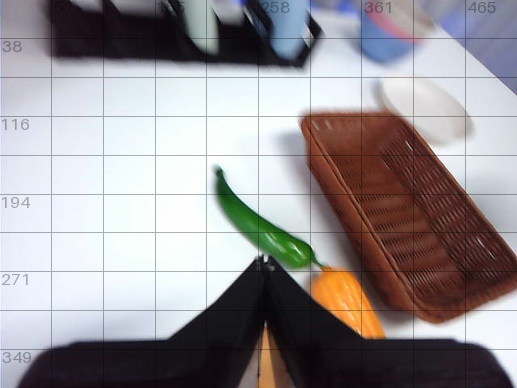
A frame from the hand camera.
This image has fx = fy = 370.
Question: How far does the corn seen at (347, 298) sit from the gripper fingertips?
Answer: 22 centimeters

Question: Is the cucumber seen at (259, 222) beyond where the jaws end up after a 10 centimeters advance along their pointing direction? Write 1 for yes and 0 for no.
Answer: 1

